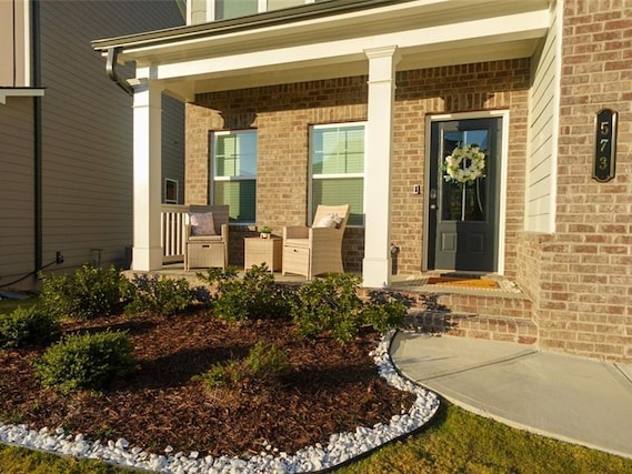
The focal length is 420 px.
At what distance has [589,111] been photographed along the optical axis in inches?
140

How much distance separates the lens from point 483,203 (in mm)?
5407

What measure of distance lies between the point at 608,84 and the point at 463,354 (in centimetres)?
254

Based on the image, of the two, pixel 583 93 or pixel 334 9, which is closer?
pixel 583 93

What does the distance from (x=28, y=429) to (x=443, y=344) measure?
310 centimetres

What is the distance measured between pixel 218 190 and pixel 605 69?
5107mm

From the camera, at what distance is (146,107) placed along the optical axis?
5.41m

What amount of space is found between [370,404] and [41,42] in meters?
8.40

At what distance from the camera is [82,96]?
28.1ft

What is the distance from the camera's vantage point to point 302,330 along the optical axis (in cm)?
365

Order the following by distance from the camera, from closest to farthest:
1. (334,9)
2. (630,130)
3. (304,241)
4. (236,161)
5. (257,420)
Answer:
(257,420) → (630,130) → (334,9) → (304,241) → (236,161)

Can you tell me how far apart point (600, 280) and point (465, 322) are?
1145mm

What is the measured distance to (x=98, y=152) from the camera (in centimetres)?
906

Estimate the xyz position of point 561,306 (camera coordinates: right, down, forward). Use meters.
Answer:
(2.12, 0.60, 3.65)

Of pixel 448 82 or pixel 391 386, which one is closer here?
pixel 391 386

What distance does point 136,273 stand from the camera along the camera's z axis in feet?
17.4

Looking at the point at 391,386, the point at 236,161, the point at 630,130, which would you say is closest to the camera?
the point at 391,386

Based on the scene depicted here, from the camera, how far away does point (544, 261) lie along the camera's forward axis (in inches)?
146

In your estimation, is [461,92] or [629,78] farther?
[461,92]

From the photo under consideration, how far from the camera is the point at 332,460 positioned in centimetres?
208

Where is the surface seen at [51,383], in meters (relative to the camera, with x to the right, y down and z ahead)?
(-1.69, 0.94, 2.68)

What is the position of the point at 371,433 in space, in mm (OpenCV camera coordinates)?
(301, 1069, 2294)

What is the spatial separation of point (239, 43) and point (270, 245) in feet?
8.05
